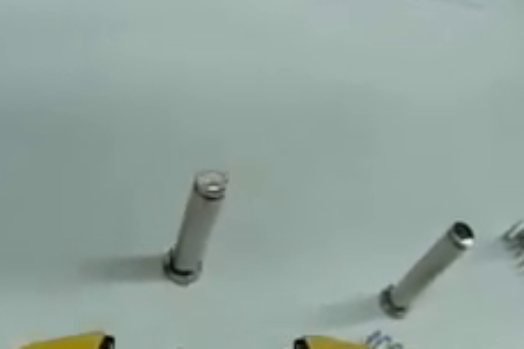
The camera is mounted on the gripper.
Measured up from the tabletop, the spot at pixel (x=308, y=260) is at 0.0 centimeters.
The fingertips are 6.5 centimeters off the tabletop.
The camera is 18.2 centimeters above the tabletop.
